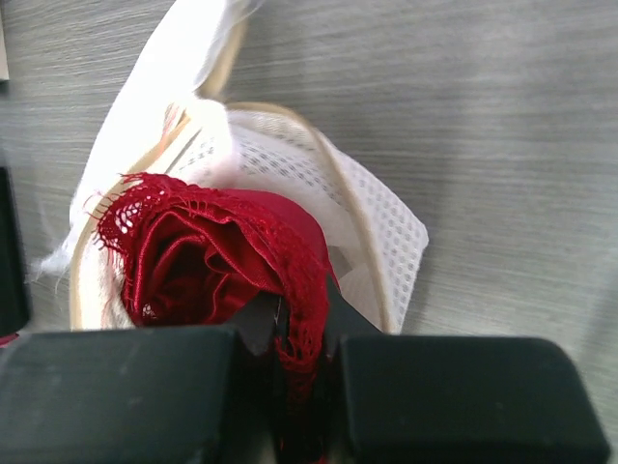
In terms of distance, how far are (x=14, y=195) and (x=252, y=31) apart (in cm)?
35.9

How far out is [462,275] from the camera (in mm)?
190

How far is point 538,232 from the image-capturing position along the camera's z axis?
6.68 inches

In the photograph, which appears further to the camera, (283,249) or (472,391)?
(283,249)

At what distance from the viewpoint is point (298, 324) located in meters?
0.09

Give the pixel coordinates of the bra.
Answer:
(208, 246)

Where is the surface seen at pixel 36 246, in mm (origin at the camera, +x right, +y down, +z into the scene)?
(-301, 16, 411)

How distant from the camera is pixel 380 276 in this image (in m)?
0.16

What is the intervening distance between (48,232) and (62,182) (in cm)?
6.5

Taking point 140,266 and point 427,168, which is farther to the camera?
point 427,168

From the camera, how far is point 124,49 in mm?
293

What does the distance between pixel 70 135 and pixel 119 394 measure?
393 millimetres

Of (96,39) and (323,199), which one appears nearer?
(323,199)

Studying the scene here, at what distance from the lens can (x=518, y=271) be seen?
6.95 inches

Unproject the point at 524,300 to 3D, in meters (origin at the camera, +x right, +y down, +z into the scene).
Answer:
(0.101, 0.032, 0.177)

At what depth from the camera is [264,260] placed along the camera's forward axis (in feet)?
0.34

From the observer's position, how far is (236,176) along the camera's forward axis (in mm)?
151
